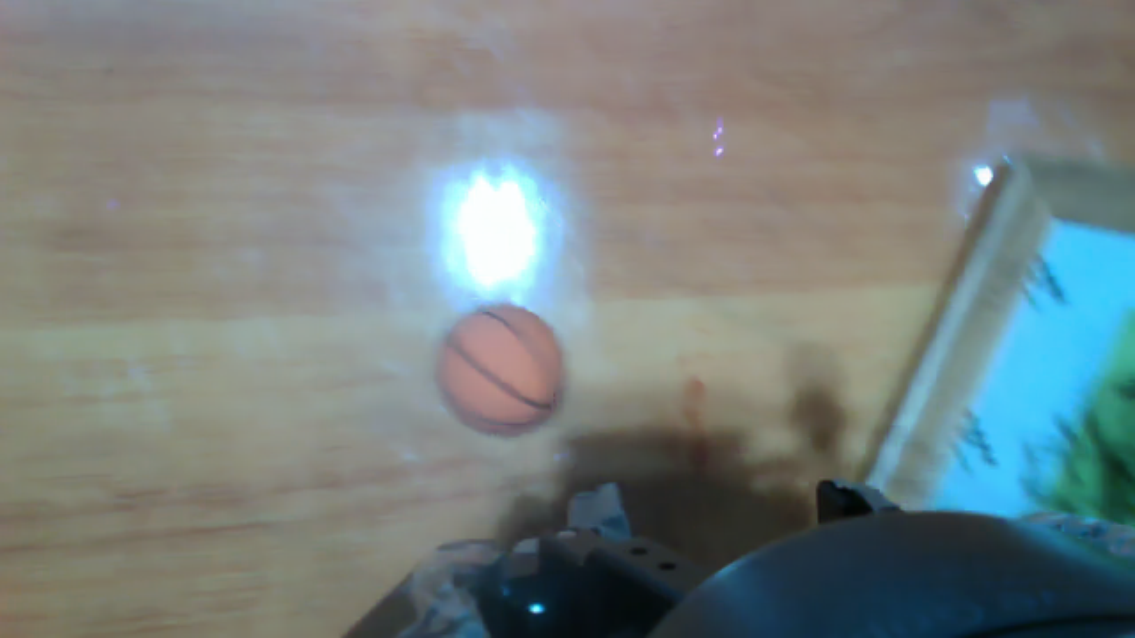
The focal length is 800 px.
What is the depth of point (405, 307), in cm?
40.4
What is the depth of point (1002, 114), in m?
0.426
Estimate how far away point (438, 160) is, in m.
0.406
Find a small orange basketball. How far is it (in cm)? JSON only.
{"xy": [502, 357], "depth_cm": 40.7}
